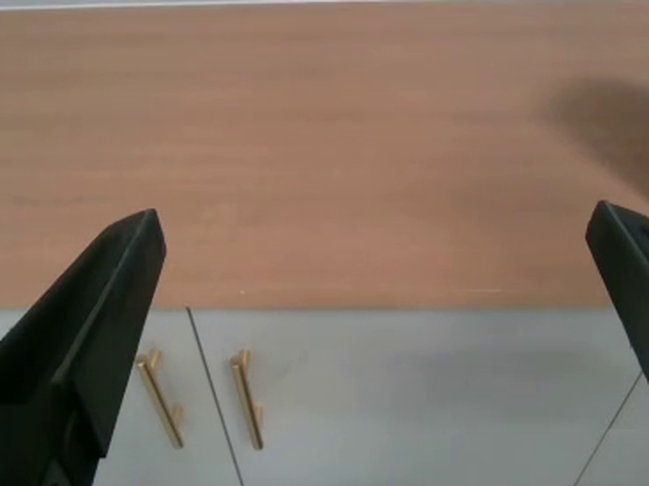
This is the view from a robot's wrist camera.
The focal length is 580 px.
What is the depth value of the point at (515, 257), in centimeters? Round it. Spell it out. Forty-five centimetres.
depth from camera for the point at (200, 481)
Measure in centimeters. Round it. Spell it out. Seventy-three centimetres.
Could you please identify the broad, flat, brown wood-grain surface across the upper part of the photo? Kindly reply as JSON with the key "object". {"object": "wooden countertop"}
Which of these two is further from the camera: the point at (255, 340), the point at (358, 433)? The point at (358, 433).
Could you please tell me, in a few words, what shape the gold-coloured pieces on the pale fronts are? Straight, slender bars
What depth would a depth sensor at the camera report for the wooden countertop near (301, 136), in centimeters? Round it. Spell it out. Fifty-nine centimetres.
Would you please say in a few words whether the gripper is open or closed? It is open
